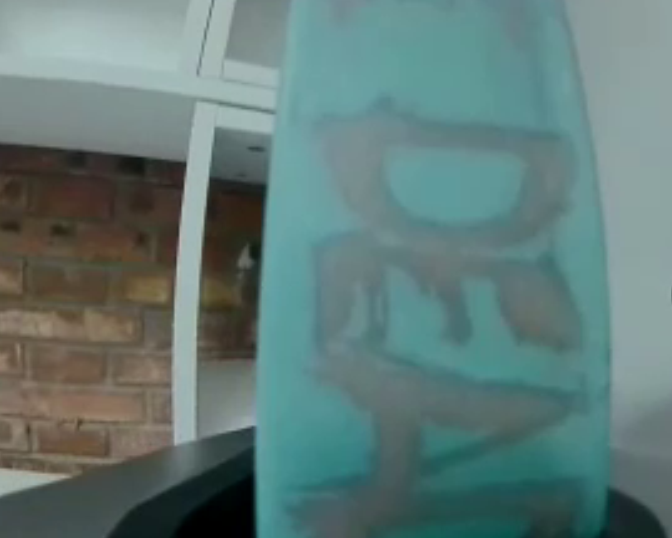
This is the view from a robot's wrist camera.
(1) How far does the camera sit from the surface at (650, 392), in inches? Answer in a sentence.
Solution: Relative to the camera, the surface at (650, 392) sits at a depth of 17.7in.
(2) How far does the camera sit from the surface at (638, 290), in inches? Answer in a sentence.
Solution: Relative to the camera, the surface at (638, 290) sits at a depth of 18.8in.
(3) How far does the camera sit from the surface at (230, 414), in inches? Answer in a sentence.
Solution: Relative to the camera, the surface at (230, 414) sits at a depth of 12.8in.
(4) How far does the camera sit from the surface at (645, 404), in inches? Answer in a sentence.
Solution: Relative to the camera, the surface at (645, 404) sits at a depth of 17.9in.
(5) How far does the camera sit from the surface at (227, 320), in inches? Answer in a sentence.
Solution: Relative to the camera, the surface at (227, 320) sits at a depth of 22.0in.
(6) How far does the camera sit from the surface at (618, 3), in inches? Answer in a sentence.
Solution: Relative to the camera, the surface at (618, 3) sits at a depth of 18.4in.
